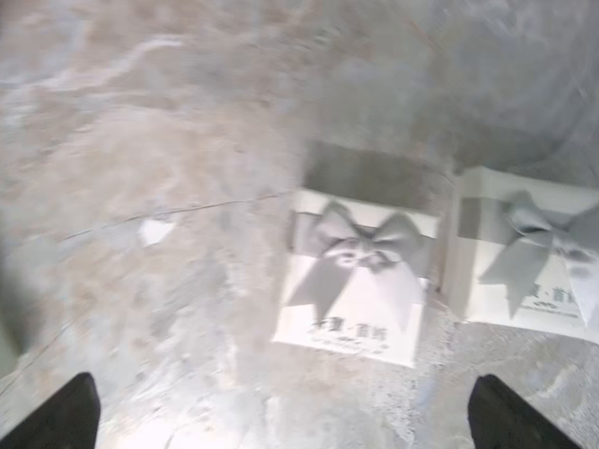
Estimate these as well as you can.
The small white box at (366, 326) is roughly 0.071 metres across.
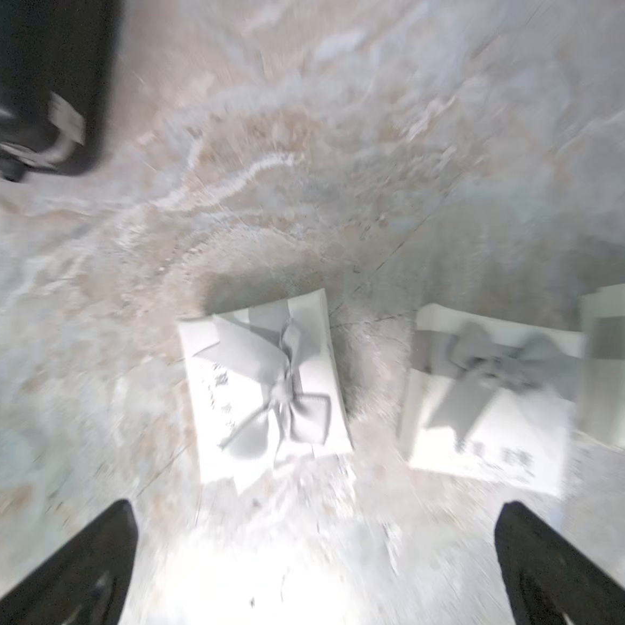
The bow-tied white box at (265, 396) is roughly 0.074 metres across.
